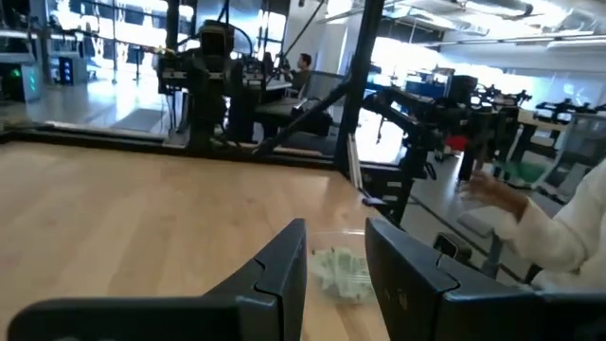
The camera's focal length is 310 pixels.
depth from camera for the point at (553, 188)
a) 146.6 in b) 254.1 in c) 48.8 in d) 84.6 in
d)
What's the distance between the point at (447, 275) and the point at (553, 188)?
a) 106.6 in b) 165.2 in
a)
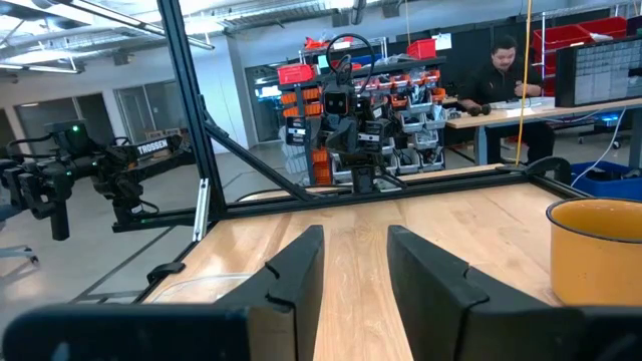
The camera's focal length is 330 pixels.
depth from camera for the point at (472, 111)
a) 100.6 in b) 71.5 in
a)
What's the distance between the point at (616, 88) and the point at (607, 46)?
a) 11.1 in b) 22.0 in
a)
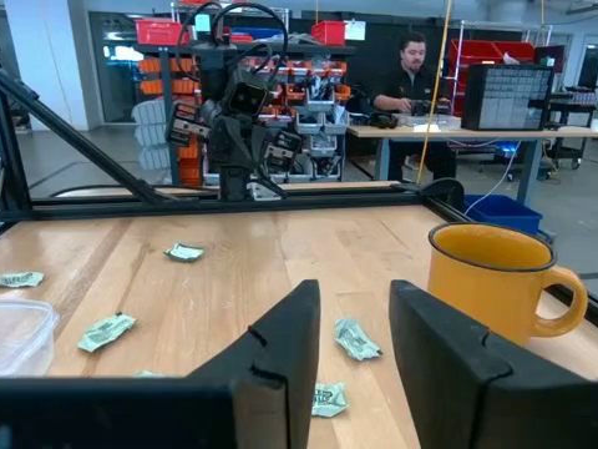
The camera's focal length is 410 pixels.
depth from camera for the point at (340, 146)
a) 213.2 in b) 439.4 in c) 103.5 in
c)
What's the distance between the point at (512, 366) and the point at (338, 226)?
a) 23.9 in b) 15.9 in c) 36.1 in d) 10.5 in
a)
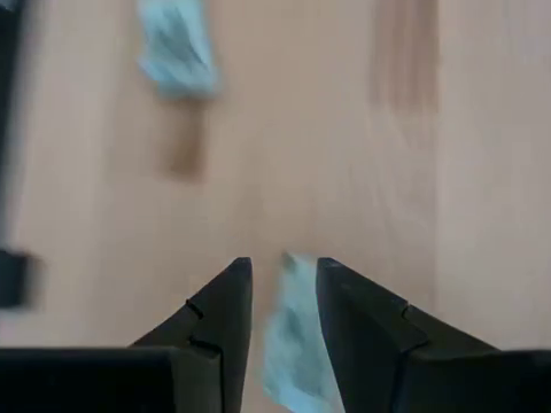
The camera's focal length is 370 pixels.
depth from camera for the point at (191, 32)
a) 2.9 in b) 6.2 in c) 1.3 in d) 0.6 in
b)
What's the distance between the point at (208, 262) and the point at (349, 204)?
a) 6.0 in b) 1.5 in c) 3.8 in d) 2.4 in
d)
